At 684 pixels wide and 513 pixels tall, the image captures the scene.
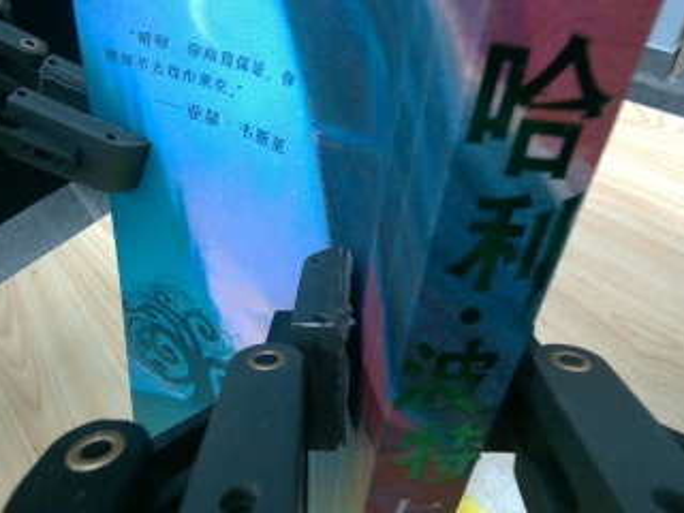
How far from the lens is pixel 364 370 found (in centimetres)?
8.0

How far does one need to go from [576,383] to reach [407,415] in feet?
0.078

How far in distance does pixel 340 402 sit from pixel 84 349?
0.989ft

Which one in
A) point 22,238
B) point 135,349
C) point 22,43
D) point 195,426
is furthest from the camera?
point 22,238

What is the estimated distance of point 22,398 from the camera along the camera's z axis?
0.305 metres

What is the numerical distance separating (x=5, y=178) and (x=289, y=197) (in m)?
1.587

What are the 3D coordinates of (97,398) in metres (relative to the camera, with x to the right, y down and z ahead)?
(-0.154, 0.090, 0.293)

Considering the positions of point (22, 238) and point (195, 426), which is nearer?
point (195, 426)

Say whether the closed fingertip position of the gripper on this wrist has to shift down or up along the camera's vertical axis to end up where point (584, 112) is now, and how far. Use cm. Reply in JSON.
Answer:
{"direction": "up", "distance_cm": 2.0}

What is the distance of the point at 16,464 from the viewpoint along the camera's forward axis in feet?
0.907

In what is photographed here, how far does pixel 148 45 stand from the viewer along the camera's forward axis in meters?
0.139

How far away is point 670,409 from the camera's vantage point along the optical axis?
22.4 cm

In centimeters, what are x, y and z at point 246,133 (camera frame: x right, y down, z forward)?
(-2.8, -3.7, 13.8)

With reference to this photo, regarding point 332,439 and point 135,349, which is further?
point 135,349

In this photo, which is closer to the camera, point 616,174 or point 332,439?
point 332,439

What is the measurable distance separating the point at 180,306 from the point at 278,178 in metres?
0.068

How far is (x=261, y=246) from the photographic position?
14.7 centimetres

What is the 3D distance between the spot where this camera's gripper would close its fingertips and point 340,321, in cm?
3.5

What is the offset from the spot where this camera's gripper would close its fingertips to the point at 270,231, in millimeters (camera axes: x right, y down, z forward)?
(-33, -14, 32)

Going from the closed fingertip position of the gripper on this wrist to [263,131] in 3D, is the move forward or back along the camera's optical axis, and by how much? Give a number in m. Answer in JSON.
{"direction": "forward", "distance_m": 0.024}

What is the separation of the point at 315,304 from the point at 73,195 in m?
1.667

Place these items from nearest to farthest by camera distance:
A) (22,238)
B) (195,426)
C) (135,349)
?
(195,426)
(135,349)
(22,238)

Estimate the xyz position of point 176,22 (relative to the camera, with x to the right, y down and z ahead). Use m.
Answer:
(-0.048, -0.067, 0.133)

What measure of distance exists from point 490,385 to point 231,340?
120mm

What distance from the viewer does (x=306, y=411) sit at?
0.205 ft

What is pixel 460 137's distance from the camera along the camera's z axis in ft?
0.150

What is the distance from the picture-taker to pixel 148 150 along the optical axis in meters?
0.154
